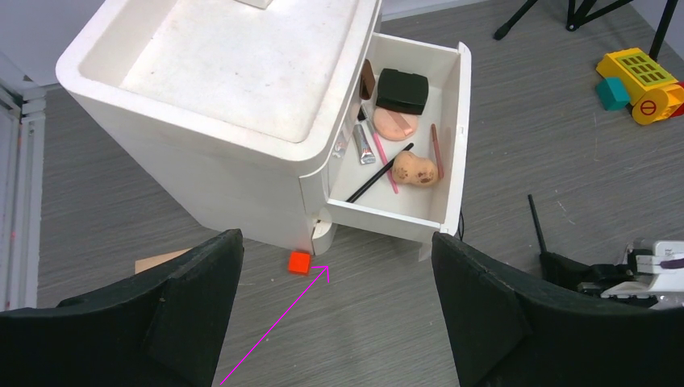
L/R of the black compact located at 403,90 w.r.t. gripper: right
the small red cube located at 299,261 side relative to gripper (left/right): left
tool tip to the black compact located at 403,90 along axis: 0.310 m
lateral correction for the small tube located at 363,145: right
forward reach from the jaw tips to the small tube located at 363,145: 0.244 m
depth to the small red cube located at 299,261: 0.443 m
